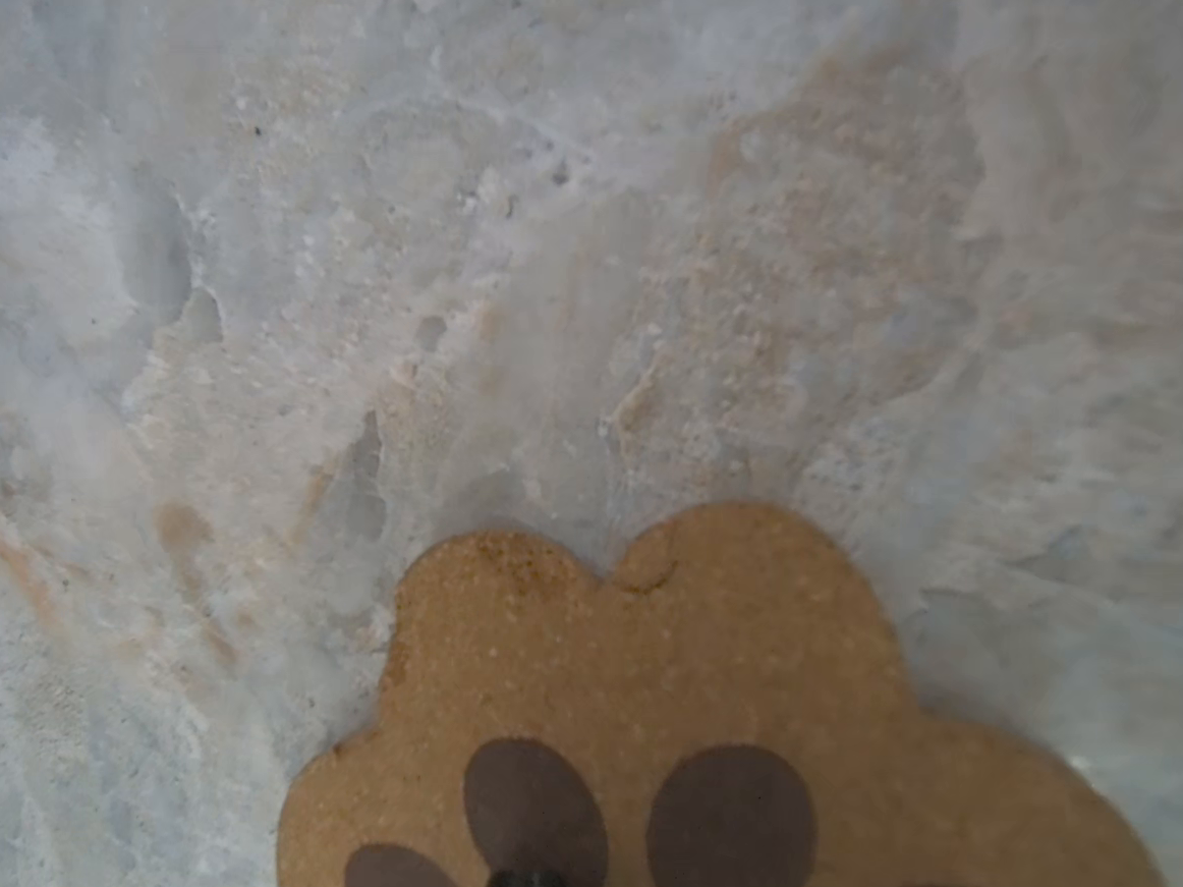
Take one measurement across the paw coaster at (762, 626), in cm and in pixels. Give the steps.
Actual span ~ 11.5 cm
Edge pixels: (281, 816), (1120, 816)
Span in the image = 1120 - 281 = 839 px
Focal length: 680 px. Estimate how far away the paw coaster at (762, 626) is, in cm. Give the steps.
Depth = focal length * actual span / span in the image = 680 * 11.5 / 839 = 9.3 cm
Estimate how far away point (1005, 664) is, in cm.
8.2
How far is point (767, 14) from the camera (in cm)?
8.6
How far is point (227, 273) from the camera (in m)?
0.117
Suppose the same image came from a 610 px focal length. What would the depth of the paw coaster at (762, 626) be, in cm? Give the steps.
Depth = focal length * actual span / span in the image = 610 * 11.5 / 839 = 8.4 cm
